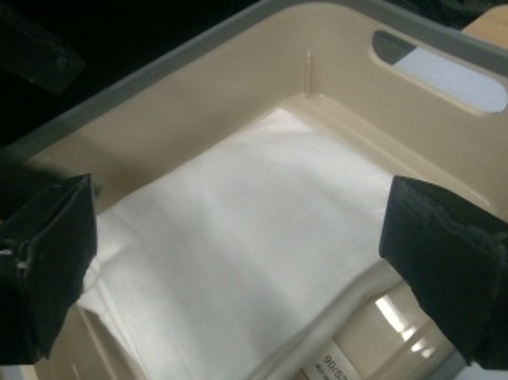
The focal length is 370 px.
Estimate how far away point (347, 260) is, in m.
0.173
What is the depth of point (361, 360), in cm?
18.4
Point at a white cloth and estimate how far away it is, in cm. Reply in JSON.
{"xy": [238, 265], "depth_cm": 19.4}
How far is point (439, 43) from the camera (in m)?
0.197
